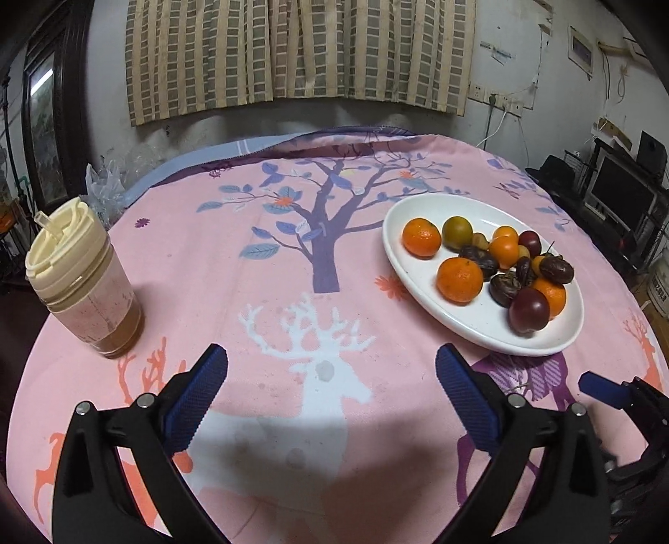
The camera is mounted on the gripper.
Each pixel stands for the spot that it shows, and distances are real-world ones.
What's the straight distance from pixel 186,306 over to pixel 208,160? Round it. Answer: 33 cm
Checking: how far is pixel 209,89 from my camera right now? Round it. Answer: 69 cm
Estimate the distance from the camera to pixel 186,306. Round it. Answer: 20 cm
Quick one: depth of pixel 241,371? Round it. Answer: 17 cm
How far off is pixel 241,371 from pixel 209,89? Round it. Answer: 100 cm
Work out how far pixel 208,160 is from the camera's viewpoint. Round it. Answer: 41 cm
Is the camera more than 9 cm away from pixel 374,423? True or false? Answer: true
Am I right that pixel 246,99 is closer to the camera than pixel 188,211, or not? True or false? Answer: false
